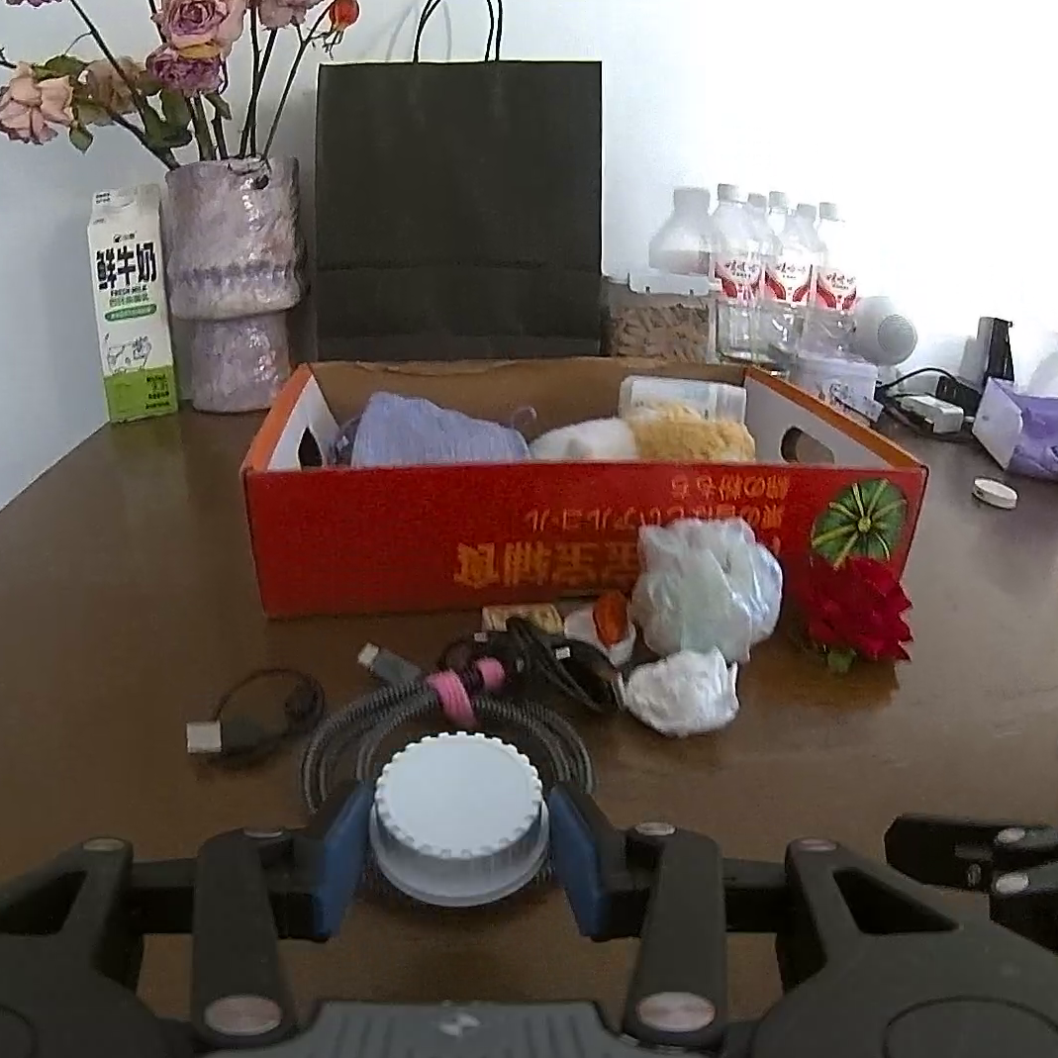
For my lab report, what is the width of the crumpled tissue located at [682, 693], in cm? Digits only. 3.0
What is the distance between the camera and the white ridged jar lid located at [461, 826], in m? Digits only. 0.145
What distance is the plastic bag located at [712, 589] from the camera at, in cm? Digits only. 26.4
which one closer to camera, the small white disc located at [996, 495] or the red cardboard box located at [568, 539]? red cardboard box
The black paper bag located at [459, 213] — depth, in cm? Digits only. 57.8
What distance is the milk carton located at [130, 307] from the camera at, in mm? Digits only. 609
